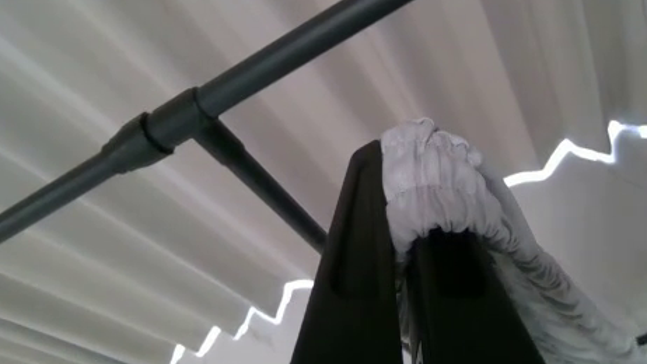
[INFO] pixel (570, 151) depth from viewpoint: 1.35 m
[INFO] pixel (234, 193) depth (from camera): 1.23 m
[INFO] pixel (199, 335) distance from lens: 1.64 m
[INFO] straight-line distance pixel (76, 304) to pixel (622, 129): 1.71 m
